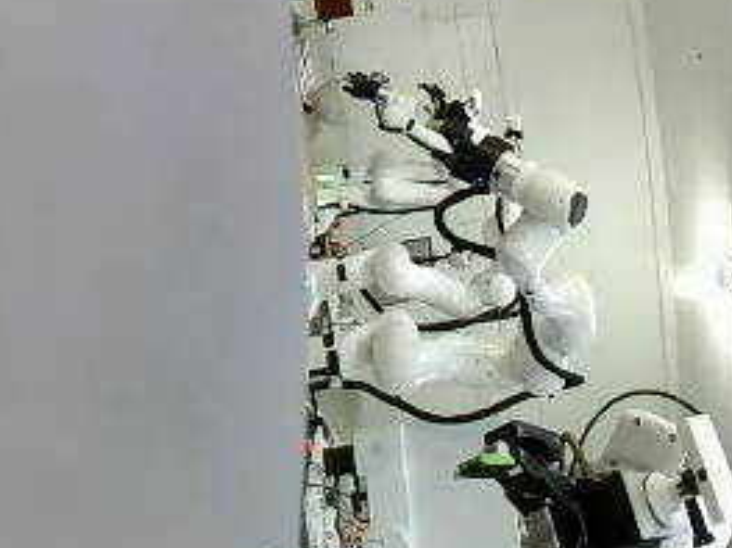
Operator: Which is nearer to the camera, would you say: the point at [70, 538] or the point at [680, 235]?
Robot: the point at [70, 538]
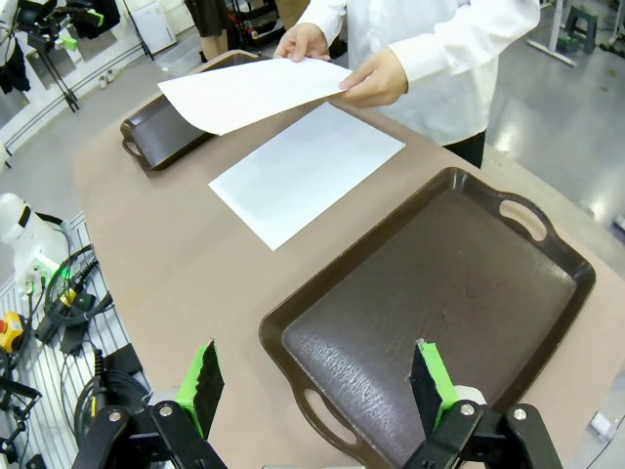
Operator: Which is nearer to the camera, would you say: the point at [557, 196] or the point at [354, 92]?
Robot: the point at [354, 92]
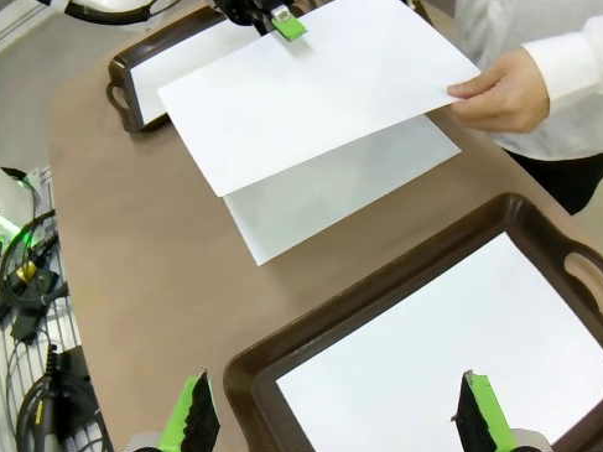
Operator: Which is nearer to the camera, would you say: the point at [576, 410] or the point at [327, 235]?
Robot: the point at [576, 410]
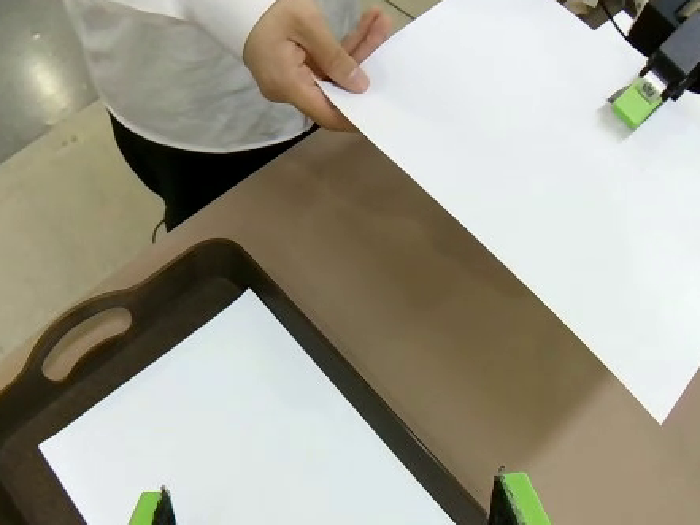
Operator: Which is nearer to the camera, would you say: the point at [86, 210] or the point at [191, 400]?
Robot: the point at [191, 400]
